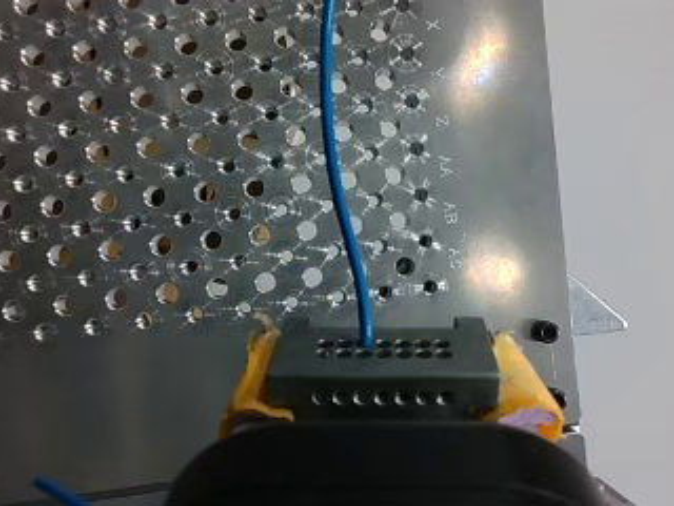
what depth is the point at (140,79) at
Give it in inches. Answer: 10.5 in
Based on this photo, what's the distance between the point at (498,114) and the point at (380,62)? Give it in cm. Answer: 5.6 cm
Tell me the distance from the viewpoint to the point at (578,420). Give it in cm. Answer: 27.5 cm
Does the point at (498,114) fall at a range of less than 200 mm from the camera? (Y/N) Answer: N
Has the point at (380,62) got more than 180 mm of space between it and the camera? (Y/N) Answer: Y
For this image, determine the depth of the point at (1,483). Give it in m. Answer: 0.263 m
